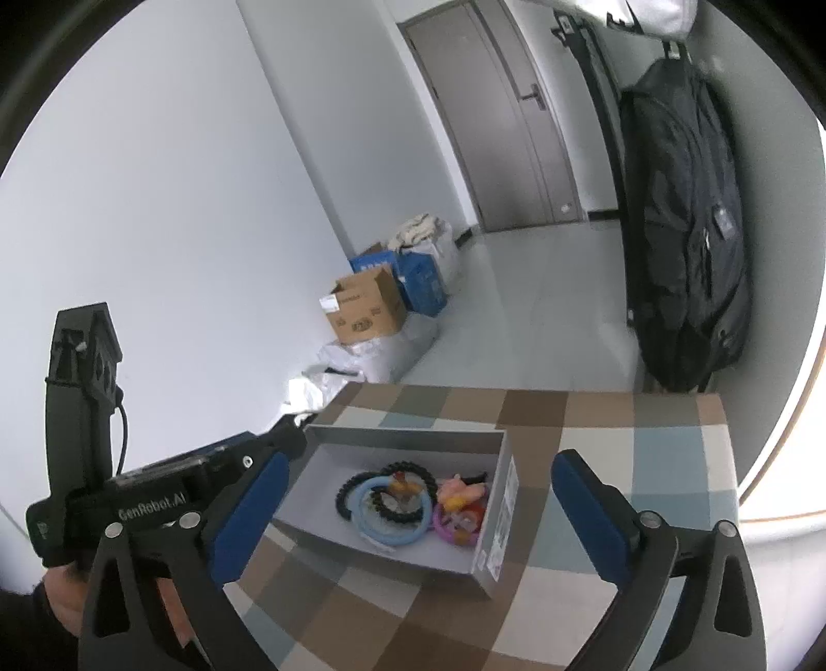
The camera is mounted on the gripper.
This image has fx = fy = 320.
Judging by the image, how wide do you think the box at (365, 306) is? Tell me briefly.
I'd put it at 29.3 centimetres.
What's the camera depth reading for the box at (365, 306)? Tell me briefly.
Approximately 115.7 centimetres.
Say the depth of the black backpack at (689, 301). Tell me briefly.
I'd say 28.1 centimetres.
